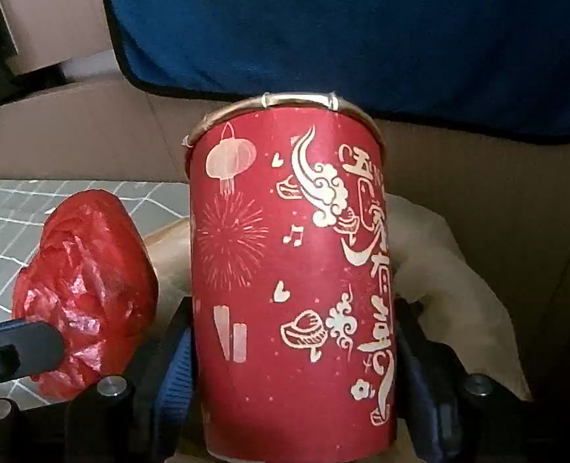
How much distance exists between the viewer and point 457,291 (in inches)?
7.65

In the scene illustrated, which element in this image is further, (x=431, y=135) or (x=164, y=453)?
(x=431, y=135)

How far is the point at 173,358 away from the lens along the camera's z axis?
8.8 cm

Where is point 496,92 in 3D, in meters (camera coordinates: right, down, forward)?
(0.133, -0.085, 0.220)

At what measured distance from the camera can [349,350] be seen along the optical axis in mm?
83

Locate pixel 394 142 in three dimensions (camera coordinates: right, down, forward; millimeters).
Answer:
(78, -63, 278)

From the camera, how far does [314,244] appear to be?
0.287 feet

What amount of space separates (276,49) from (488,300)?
199 millimetres

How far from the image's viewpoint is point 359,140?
0.102 m

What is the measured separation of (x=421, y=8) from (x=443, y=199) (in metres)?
0.149

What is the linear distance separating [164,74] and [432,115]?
0.196m

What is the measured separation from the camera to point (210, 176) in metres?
0.100

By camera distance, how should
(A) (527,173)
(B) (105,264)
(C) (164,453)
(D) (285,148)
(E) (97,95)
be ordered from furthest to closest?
(E) (97,95), (A) (527,173), (B) (105,264), (D) (285,148), (C) (164,453)

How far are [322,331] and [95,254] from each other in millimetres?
107

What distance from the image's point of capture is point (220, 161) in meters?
0.098

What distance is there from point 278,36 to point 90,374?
0.220 m

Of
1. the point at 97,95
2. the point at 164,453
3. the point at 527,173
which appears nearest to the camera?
the point at 164,453

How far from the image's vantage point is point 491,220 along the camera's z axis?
0.296 metres

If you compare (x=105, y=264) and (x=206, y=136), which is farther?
(x=105, y=264)

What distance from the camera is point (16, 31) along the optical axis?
0.982 feet

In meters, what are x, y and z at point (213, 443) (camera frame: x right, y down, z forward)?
(-0.017, 0.051, 0.088)
